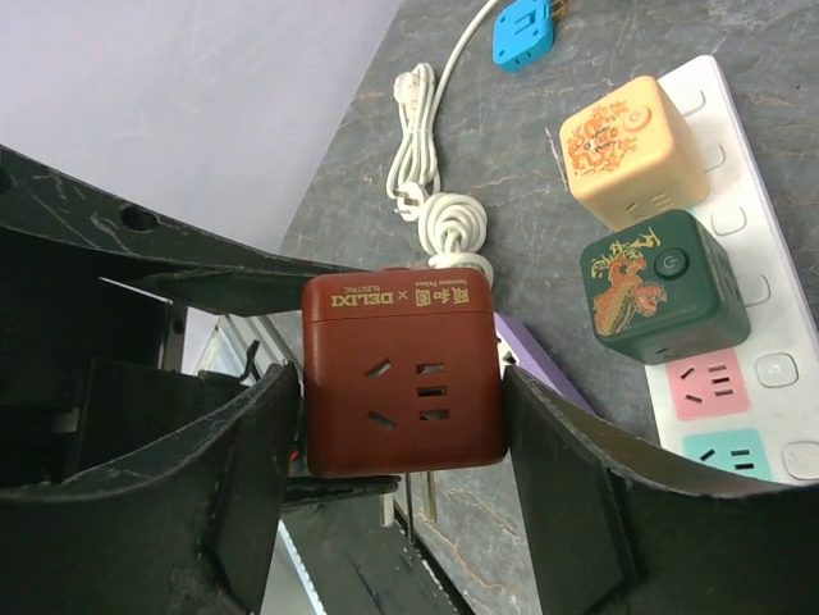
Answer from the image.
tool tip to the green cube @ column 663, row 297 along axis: 6.6 cm
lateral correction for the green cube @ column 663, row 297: right
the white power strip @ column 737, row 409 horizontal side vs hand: right
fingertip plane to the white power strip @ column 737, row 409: 3.7 cm
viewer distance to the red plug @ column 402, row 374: 13.8 cm
